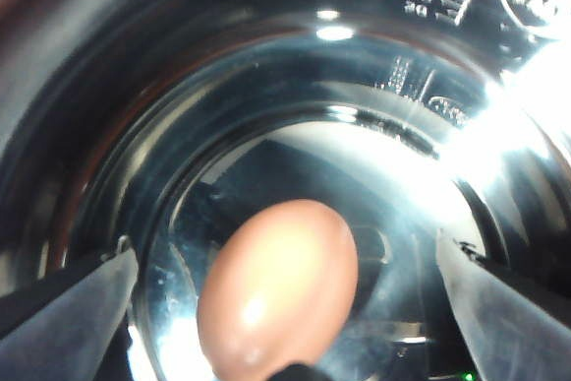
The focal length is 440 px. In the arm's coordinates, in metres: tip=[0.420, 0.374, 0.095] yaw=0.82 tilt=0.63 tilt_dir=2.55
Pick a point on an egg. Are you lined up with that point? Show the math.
Egg: at (278, 294)
Spot straight below the gripper: (290, 249)
Error right in the picture ≈ -0.001 m
Error up in the picture ≈ -0.012 m
Picture right, in the arm's axes = (cos(yaw), sin(yaw)) = (cos(0.82), sin(0.82)) = (0.682, 0.731)
Picture up, in the arm's axes = (-sin(yaw), cos(yaw)) = (-0.731, 0.682)
Move = error right · picture right + error up · picture up = -0.001 · (0.682, 0.731) + (-0.012) · (-0.731, 0.682) = (0.008, -0.009) m
New position = tip + move = (0.420, 0.374) + (0.008, -0.009) = (0.428, 0.365) m
Distance to move = √(0.008² + (-0.009)²) = 0.012 m
Lined up (within 0.02 m)? 0.012 < 0.02, so yes
